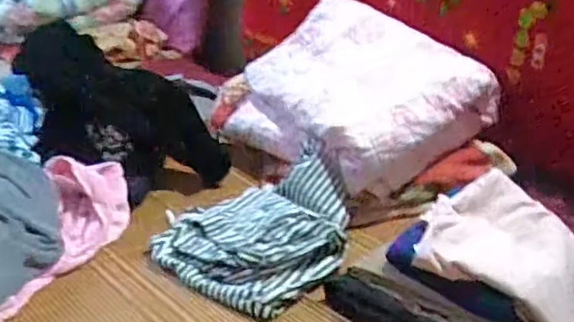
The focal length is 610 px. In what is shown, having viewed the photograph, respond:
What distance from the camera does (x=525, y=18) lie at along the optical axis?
1.04 metres

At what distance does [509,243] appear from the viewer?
2.454ft

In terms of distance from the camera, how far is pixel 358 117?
103.5 cm

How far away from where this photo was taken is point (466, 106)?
1.03 m

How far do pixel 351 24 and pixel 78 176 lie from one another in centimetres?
59.2

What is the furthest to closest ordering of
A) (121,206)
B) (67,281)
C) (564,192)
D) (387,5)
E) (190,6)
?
(190,6) → (387,5) → (564,192) → (121,206) → (67,281)

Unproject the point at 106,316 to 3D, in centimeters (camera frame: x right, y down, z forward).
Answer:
(-22.4, 19.4, 76.9)

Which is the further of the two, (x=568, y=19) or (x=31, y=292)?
(x=568, y=19)

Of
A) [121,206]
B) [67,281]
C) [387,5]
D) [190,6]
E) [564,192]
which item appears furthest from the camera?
[190,6]

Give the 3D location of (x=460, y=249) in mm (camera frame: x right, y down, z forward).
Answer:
(207, 106, 722)

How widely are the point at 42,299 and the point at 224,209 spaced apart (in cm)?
28.3

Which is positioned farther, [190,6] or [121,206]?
[190,6]

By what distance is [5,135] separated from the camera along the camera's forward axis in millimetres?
1012

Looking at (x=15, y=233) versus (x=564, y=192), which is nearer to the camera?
(x=15, y=233)

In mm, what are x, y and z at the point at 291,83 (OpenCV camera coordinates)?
(9, -147, 1168)

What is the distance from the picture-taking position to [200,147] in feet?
3.71

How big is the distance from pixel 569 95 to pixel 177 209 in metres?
0.71

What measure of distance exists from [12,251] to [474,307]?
0.58 meters

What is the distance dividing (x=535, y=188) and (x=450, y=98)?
25.9 cm

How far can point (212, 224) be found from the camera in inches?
35.84

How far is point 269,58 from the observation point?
1256 mm

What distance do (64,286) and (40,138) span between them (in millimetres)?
338

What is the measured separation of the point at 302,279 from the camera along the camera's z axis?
2.681 ft
